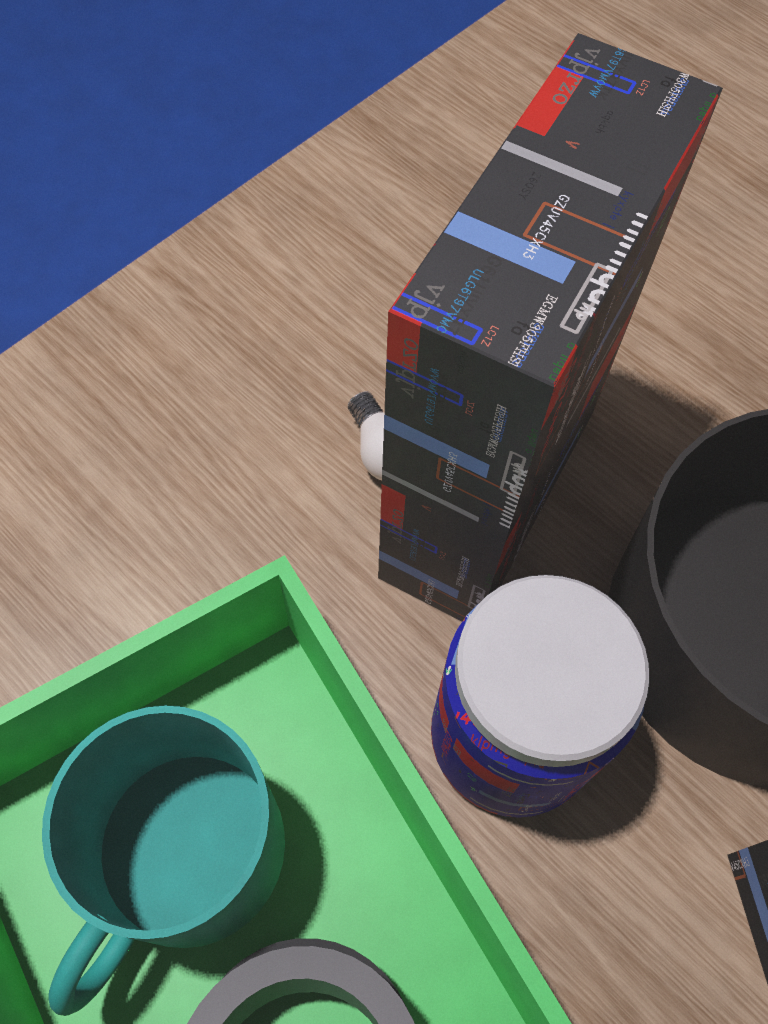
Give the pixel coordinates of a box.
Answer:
[526, 316]

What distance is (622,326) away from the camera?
478 mm

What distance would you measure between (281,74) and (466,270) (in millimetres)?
1421

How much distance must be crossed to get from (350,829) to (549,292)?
28.3 centimetres

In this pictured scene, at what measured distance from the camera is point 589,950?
1.518ft

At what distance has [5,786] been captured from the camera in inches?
19.18

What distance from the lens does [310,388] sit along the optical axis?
1.956 feet

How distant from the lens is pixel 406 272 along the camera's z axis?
0.636 m

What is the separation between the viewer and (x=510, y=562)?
52.7 centimetres

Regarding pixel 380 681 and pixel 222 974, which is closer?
pixel 222 974

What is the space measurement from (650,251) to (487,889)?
0.908 ft

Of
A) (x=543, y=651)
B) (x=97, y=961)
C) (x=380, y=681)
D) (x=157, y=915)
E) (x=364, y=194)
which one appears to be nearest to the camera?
(x=543, y=651)

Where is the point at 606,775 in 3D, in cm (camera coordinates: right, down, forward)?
(11.3, 13.4, 49.8)

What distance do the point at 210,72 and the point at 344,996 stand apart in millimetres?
1518

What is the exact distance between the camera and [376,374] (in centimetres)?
60.2

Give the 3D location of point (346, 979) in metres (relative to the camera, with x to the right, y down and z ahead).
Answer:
(-0.015, 0.193, 0.406)

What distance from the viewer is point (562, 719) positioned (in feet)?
1.263

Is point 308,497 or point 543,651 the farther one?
point 308,497

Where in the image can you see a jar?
(537,694)
